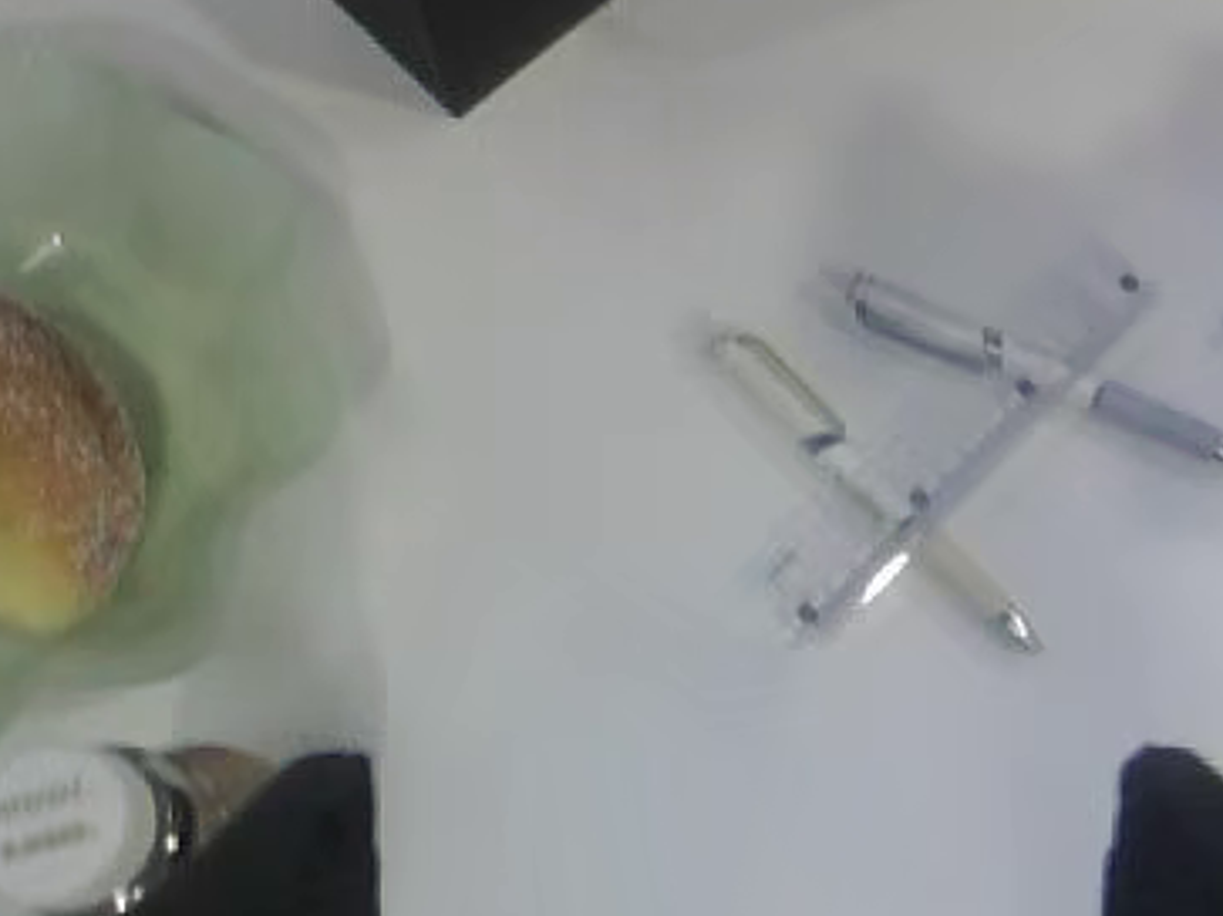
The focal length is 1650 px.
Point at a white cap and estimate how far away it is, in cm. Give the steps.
Pixel: (62, 826)
Edges: (64, 752), (64, 914)
Span in pixels = 914 − 752 = 162 px
Actual span ≈ 3.0 cm
Depth = focal length × actual span ÷ span in pixels = 1650 × 3.0 ÷ 162 = 30.6 cm
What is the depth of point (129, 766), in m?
0.333
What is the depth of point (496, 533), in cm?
50.4
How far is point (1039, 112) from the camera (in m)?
0.552
